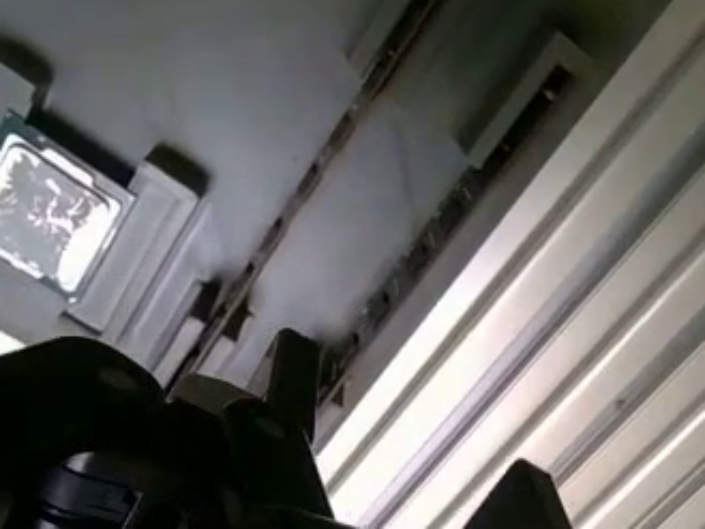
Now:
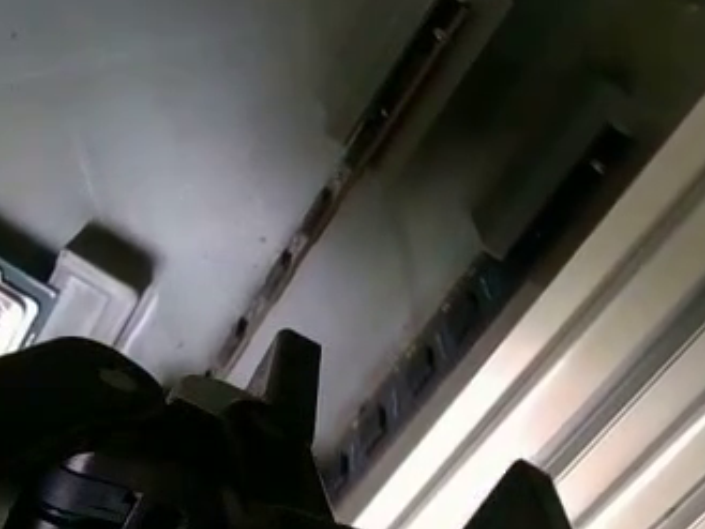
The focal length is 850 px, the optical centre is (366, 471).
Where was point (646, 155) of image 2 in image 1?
[586, 85]
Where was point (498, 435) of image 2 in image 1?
[479, 326]
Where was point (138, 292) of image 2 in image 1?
[197, 197]
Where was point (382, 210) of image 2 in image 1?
[388, 134]
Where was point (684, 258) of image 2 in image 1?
[626, 178]
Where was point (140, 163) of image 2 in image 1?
[202, 95]
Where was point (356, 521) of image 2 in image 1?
[364, 399]
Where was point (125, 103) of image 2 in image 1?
[192, 47]
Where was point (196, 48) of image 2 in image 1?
[248, 4]
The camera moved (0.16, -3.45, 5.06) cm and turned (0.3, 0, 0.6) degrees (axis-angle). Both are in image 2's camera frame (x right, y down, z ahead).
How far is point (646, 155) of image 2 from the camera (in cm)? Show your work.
In image 1: (586, 85)
Lens distortion: small
Corrected for the turn = (586, 85) rotated by (-0.3, 0, -0.6) degrees = (581, 88)
Parallax in y = 88 - 155 = -67 px
Pixels from centre = 88 - 471 = -383 px
Depth = (focal length × move down - pixels from centre × move ahead) / parallax = (850 × (-3.45) - (-383) × 5.06) / (-67) = (-2932.5 - (-1937.98)) / (-67) = -994.52 / (-67) = 14.8 cm
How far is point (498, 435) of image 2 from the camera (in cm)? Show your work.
In image 1: (479, 326)
Lens distortion: small
Corrected for the turn = (479, 326) rotated by (-0.3, 0, -0.6) degrees = (477, 329)
Parallax in y = 329 - 435 = -106 px
Pixels from centre = 329 - 471 = -142 px
Depth = (focal length × move down - pixels from centre × move ahead) / parallax = (850 × (-3.45) - (-142) × 5.06) / (-106) = (-2932.5 - (-718.52)) / (-106) = -2213.98 / (-106) = 20.9 cm
